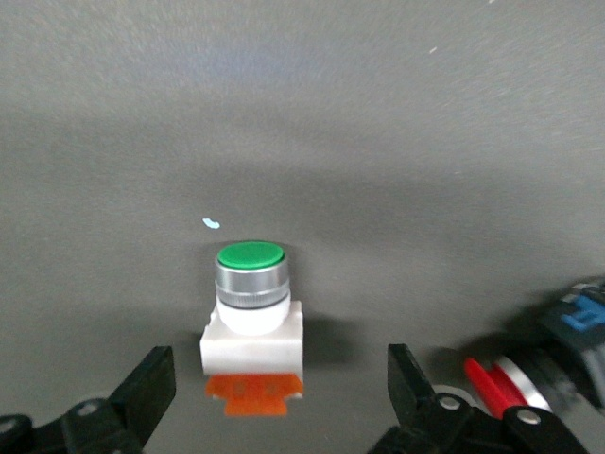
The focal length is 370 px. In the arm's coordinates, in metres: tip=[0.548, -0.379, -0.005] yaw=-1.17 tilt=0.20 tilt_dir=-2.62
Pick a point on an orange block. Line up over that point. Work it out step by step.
Orange block: at (255, 394)
Spot straight below the gripper: (282, 369)
Offset right in the picture ≈ -0.009 m
Offset up in the picture ≈ 0.009 m (as if seen from straight overhead; perspective puts the point's pixel below the landing spot)
Picture right, in the arm's axes = (cos(yaw), sin(yaw)) = (cos(-1.17), sin(-1.17)) = (0.390, -0.921)
Picture up, in the arm's axes = (-sin(yaw), cos(yaw)) = (0.921, 0.390)
Move = offset right × picture right + offset up × picture up = -0.009 × (0.390, -0.921) + 0.009 × (0.921, 0.390) = (0.005, 0.012) m
New position = tip + move = (0.548, -0.379) + (0.005, 0.012) = (0.553, -0.367) m
Distance to move = √(0.005² + 0.012²) = 0.013 m
Lined up before moving (within 0.02 m)? 0.013 < 0.02, so yes
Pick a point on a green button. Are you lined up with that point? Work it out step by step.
Green button: at (249, 254)
Spot straight below the gripper: (282, 369)
Offset right in the picture ≈ -0.010 m
Offset up in the picture ≈ 0.060 m
Picture right, in the arm's axes = (cos(yaw), sin(yaw)) = (cos(-1.17), sin(-1.17)) = (0.390, -0.921)
Picture up, in the arm's axes = (-sin(yaw), cos(yaw)) = (0.921, 0.390)
Move = offset right × picture right + offset up × picture up = -0.010 × (0.390, -0.921) + 0.060 × (0.921, 0.390) = (0.051, 0.033) m
New position = tip + move = (0.548, -0.379) + (0.051, 0.033) = (0.599, -0.346) m
Distance to move = √(0.051² + 0.033²) = 0.061 m
Lined up (within 0.02 m)? 0.061 ≥ 0.02, so no
